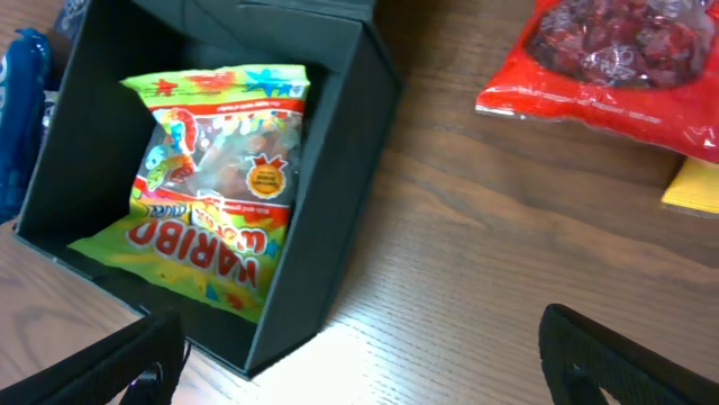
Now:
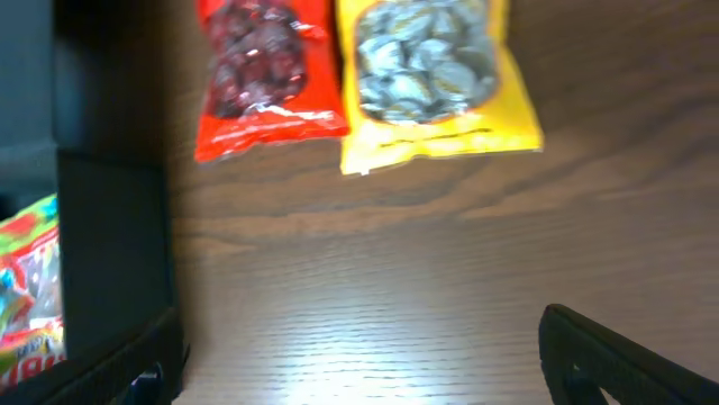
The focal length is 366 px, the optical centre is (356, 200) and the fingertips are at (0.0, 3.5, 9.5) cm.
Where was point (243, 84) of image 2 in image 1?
[590, 41]
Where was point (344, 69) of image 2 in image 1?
out of view
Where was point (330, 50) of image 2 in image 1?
out of view
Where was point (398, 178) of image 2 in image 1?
out of view
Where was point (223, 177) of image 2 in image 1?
[477, 131]
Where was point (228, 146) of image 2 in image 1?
[529, 105]
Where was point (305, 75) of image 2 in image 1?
[695, 69]
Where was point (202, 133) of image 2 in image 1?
[502, 74]
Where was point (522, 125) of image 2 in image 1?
out of view
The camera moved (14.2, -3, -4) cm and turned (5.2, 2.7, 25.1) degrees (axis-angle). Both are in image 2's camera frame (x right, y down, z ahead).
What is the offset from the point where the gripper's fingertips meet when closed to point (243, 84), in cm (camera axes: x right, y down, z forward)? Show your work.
In image 1: (590, 41)
Lens distortion: small
With the camera's turn undone = (590, 41) rotated by (-5.2, -2.7, -25.1) degrees = (482, 7)
Disparity in x = 482 − 243 = 239 px
Pixels from centre = 482 − 356 = 126 px
Depth = (focal length × move right − pixels from centre × move ahead) ÷ disparity = (366 × 14.2 − 126 × (-4)) ÷ 239 = (5197.2 − (-504)) ÷ 239 = 5701.2 ÷ 239 = 23.9 cm
Right of the camera = (x − centre x) × depth ÷ focal length = (243 − 356) × 23.9 ÷ 366 = -7.4 cm
Down from the camera = (y − centre y) × depth ÷ focal length = (84 − 200) × 23.9 ÷ 366 = -7.6 cm
Offset = (right, down, depth) − fingertips = (-7.4, -7.6, 23.9) − (0.0, 3.5, 9.5) = (-7.4, -11.1, 14.4) cm
Between the fingers? no
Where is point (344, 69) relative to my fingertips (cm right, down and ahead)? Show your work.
In image 1: out of view, so can't triangulate
Estimated depth ≈ 22.6 cm
Right of the camera = (x − centre x) × depth ÷ focal length = (344 − 356) × 22.6 ÷ 366 = -0.7 cm
Down from the camera = (y − centre y) × depth ÷ focal length = (69 − 200) × 22.6 ÷ 366 = -8.1 cm
Offset = (right, down, depth) − fingertips = (-0.7, -8.1, 22.6) − (0.0, 3.5, 9.5) = (-0.7, -11.6, 13.1) cm
Between the fingers? no
